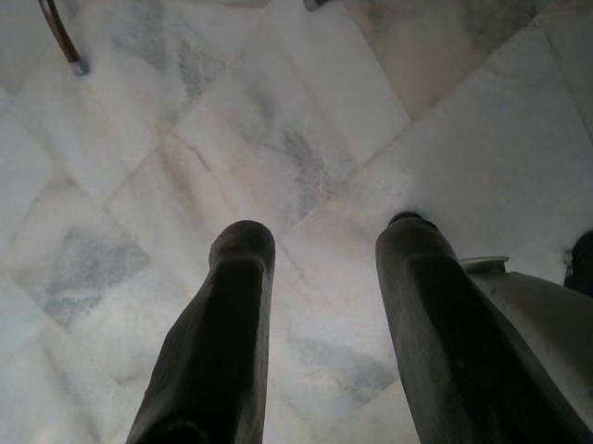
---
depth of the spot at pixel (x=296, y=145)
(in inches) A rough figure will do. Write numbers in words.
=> twenty-five inches
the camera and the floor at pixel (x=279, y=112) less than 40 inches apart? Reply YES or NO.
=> YES
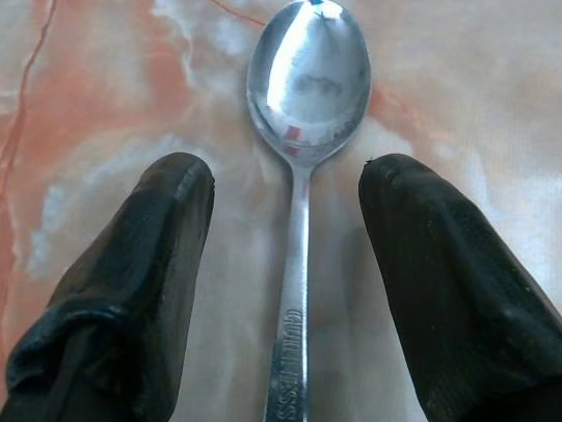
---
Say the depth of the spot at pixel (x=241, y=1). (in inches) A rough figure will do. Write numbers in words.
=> seven inches
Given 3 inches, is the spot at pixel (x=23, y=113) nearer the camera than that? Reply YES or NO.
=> NO
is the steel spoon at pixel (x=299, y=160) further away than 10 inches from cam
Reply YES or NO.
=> NO
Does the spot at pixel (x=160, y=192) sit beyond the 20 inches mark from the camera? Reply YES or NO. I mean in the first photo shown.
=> YES
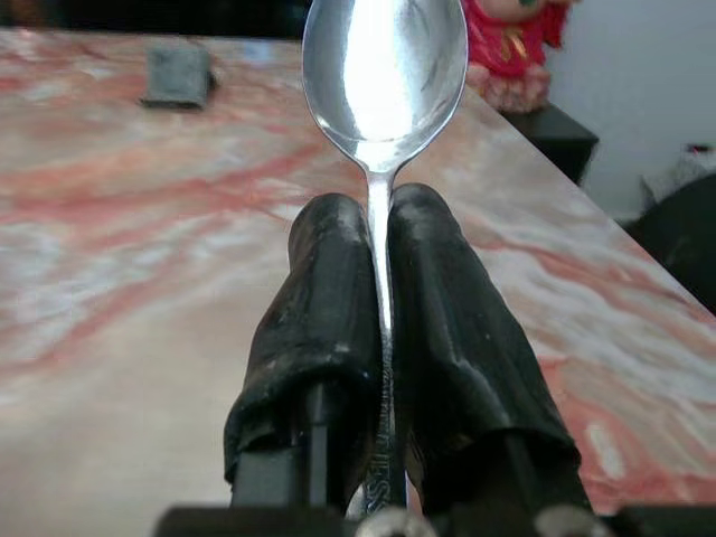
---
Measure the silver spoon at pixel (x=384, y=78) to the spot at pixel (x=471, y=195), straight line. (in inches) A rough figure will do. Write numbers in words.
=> ten inches
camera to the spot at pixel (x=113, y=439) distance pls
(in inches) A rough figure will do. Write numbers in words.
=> seven inches
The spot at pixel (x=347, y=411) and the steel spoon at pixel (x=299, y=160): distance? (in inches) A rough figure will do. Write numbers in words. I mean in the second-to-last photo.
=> three inches
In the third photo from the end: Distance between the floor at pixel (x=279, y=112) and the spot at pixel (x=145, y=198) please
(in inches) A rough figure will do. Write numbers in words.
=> eleven inches
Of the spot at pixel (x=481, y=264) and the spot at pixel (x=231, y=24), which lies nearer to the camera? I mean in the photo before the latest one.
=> the spot at pixel (x=481, y=264)
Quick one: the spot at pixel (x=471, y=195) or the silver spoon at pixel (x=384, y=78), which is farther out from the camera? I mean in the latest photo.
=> the spot at pixel (x=471, y=195)
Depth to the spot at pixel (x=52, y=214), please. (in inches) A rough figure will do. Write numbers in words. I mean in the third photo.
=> twelve inches
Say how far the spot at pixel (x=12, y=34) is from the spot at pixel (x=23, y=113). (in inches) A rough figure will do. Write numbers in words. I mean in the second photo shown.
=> two inches
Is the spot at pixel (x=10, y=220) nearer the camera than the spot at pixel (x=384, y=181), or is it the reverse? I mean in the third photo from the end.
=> the spot at pixel (x=384, y=181)
